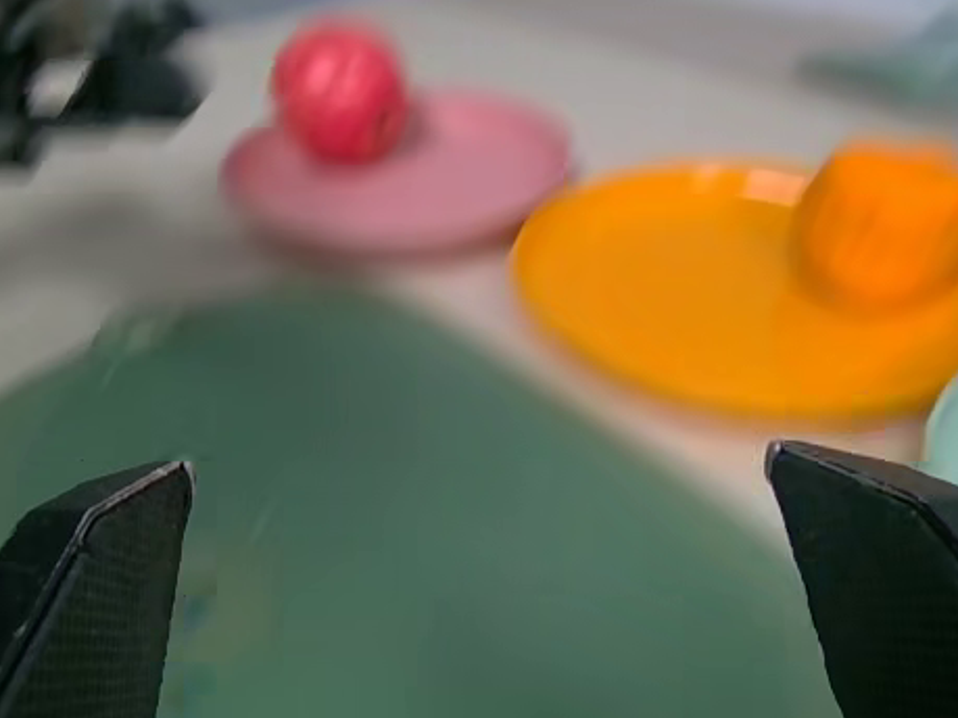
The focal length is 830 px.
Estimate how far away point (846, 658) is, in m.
0.08
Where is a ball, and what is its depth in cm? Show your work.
Position in the image: (341, 92)
Endpoints: (340, 21), (340, 161)
Apparent size = 161 - 21 = 140 px
True size: about 7.8 cm
Depth = focal length * true size / apparent size = 830 * 7.8 / 140 = 46.2 cm
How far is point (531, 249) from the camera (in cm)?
39.1
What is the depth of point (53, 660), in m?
0.06
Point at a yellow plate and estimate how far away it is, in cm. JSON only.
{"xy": [656, 270], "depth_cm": 38.9}
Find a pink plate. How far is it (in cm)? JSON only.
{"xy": [481, 157], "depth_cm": 49.2}
